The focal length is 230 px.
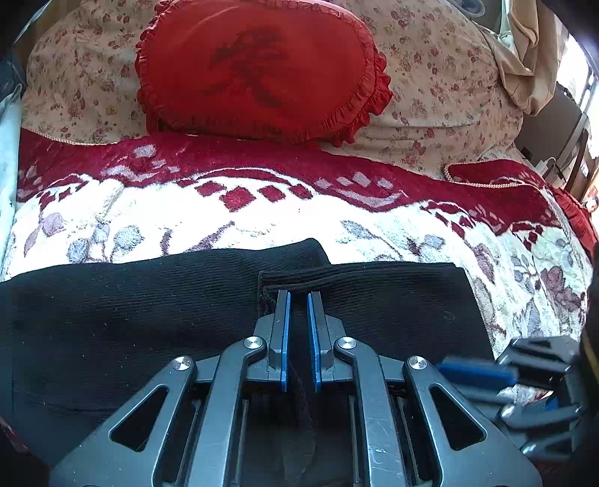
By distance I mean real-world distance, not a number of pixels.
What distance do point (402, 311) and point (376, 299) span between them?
0.019 meters

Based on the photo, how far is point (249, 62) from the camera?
0.761 ft

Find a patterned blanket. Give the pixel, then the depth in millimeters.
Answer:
(262,221), 183 millimeters

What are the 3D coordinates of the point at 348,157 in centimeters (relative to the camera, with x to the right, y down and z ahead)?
(7.6, -12.8, 31.2)

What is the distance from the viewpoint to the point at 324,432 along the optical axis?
3.15 inches

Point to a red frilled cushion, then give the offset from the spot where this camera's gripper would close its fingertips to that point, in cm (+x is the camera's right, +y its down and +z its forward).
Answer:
(262, 71), offset (-4.6, -27.0, 11.4)

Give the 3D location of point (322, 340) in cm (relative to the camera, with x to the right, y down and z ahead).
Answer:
(1.0, 3.5, 8.0)

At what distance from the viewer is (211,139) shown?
268 mm

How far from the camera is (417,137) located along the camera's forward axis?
42.7 cm

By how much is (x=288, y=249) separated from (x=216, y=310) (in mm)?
63

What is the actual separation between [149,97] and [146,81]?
0.094 feet

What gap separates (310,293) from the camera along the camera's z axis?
0.114 meters

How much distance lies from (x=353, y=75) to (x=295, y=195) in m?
0.240

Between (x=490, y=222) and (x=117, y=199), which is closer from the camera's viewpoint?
(x=117, y=199)

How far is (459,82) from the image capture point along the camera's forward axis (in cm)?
39.4

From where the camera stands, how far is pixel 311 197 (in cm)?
21.9

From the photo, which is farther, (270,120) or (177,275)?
(270,120)

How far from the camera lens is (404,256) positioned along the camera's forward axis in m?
0.193

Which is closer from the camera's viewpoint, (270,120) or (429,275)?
(429,275)
